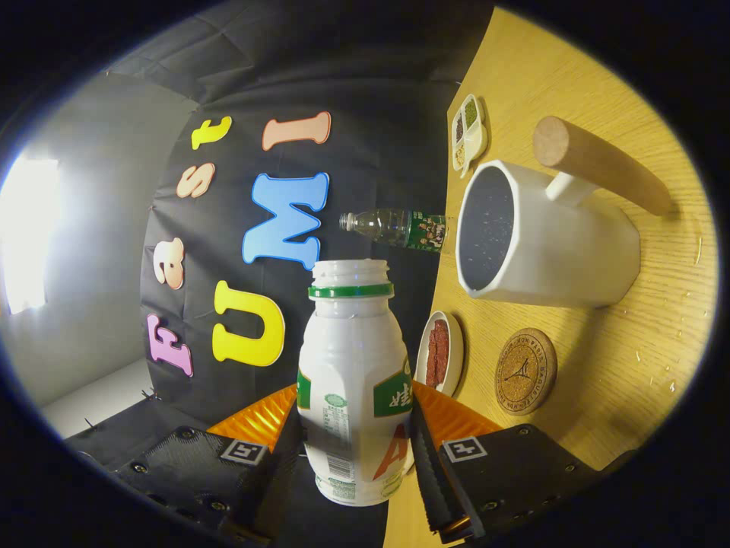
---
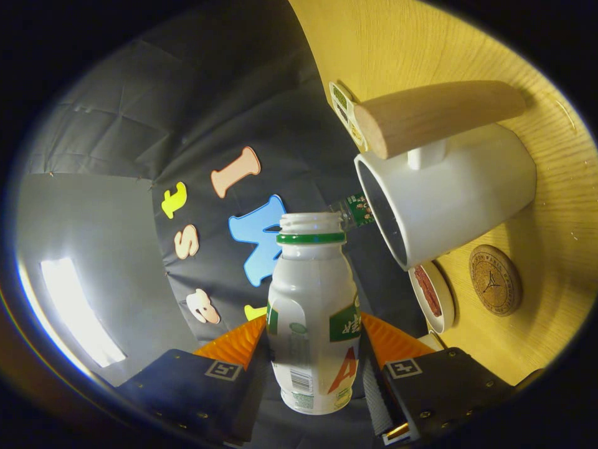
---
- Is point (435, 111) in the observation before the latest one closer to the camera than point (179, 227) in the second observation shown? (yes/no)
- Yes.
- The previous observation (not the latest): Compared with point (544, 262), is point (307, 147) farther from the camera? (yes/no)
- Yes.
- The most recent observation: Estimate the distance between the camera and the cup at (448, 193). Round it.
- Around 7 cm.
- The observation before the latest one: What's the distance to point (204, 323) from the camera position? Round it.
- Around 81 cm.
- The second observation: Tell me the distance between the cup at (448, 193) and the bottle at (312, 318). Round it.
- Around 9 cm.
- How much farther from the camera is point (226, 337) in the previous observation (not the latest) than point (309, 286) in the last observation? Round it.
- 70 cm.
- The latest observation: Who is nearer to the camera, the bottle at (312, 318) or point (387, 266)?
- The bottle at (312, 318).
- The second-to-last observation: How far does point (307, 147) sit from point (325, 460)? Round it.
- Around 95 cm.
